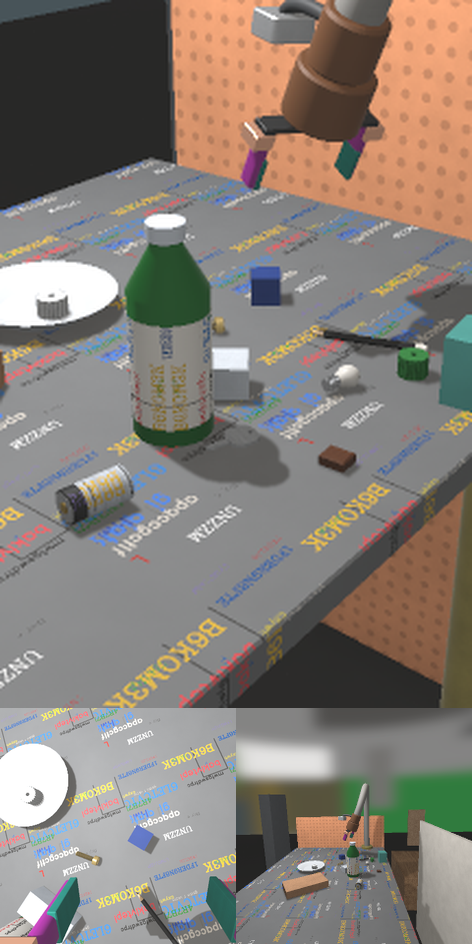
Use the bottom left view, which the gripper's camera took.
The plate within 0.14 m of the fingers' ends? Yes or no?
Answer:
No
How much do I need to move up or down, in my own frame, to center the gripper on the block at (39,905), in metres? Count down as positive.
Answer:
0.103
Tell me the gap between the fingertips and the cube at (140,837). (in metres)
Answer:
0.116
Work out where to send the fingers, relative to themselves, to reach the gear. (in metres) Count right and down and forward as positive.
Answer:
-0.183, -0.055, 0.165
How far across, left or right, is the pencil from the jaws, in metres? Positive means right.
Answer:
0.030
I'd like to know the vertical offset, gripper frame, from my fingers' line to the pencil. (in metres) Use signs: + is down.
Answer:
0.127
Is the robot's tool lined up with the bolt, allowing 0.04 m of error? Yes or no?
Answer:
No
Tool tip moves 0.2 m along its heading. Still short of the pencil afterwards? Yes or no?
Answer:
No
